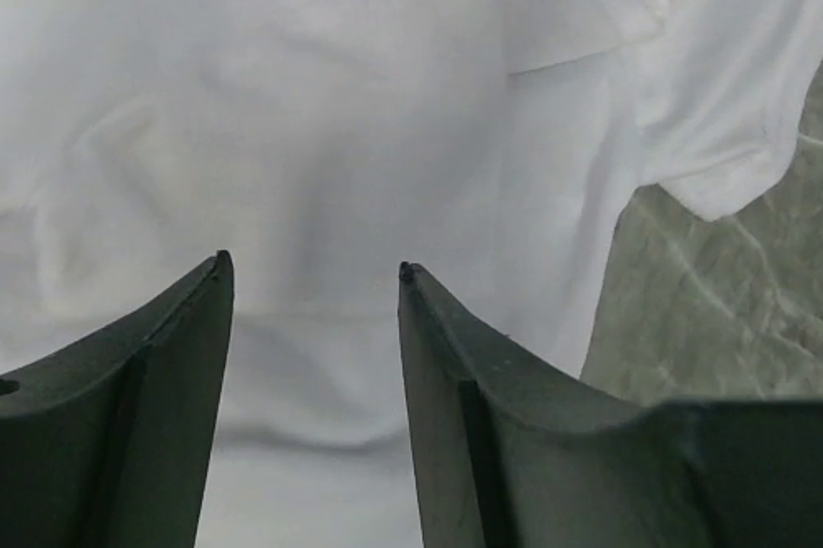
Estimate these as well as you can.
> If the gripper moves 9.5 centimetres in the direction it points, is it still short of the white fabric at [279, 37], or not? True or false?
true
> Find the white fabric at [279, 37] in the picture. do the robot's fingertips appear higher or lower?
lower
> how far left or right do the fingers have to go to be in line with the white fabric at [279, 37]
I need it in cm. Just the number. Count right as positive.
-2.0
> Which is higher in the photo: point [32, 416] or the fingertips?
the fingertips
